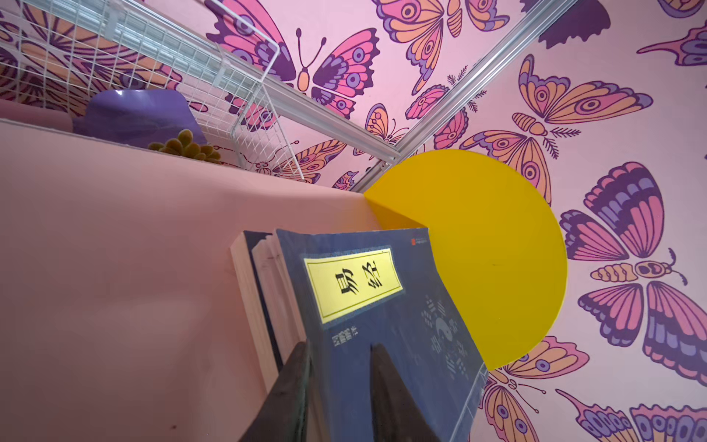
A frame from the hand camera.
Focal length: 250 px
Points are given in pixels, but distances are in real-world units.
[INFO] pixel (441, 332) / pixel (624, 396) distance: 0.468m
[INFO] pixel (208, 218) / pixel (368, 376) distance: 0.112m
[INFO] pixel (240, 86) / pixel (157, 97) distance: 0.082m
[INFO] viewer distance to pixel (208, 218): 0.136m
